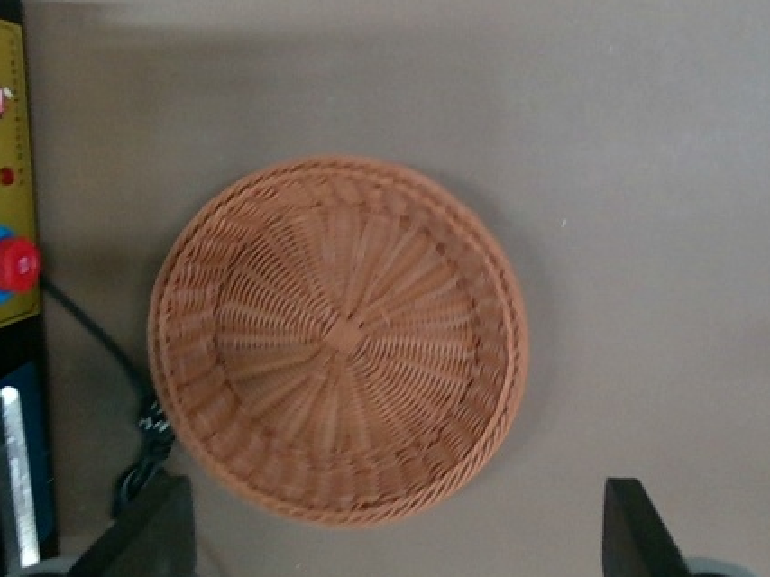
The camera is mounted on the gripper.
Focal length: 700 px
[request] Would the claim that the red stop button at pixel <15, 260> is smaller than the round brown wicker basket at pixel <339, 320> be incorrect for the real objects?
[reply] no
[request] If one were laid flat on top of the other, which could completely hide the other from above, the red stop button at pixel <15, 260> or the round brown wicker basket at pixel <339, 320>?
[reply] the round brown wicker basket
